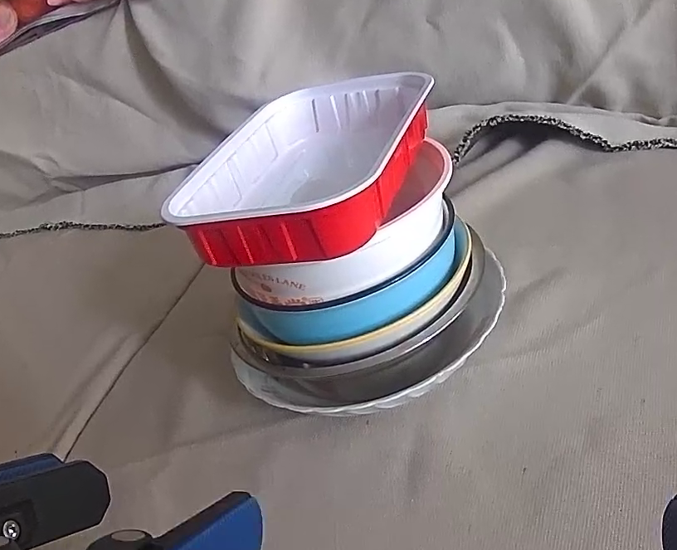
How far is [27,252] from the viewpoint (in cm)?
81.6

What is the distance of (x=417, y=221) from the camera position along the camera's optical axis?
32.1cm

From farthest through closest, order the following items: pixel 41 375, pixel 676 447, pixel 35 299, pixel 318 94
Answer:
pixel 35 299, pixel 41 375, pixel 318 94, pixel 676 447

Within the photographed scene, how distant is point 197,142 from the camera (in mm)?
841

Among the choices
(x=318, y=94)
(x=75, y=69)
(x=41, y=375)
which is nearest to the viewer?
(x=318, y=94)

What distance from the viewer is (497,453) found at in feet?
1.054

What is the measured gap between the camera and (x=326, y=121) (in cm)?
41.5

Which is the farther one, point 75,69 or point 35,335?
point 75,69

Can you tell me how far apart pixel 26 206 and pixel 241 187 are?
2.623 feet

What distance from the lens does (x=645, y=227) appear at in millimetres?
448

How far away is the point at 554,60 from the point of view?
2.078 feet

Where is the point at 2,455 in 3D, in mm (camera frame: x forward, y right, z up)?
(476, -307, -145)

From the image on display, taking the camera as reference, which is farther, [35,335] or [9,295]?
[9,295]

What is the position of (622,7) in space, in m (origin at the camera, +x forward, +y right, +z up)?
(0.577, 0.290, 0.302)

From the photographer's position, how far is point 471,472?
317 mm

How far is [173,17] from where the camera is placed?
0.750 m

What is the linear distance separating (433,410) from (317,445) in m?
0.075

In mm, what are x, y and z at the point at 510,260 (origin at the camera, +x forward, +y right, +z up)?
(461, 131, 13)

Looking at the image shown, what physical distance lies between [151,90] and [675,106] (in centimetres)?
68.5

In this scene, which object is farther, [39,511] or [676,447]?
[676,447]

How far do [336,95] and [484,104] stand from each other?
13.23 inches

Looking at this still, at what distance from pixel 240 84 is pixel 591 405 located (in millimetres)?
587

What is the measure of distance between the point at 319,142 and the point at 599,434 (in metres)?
0.258
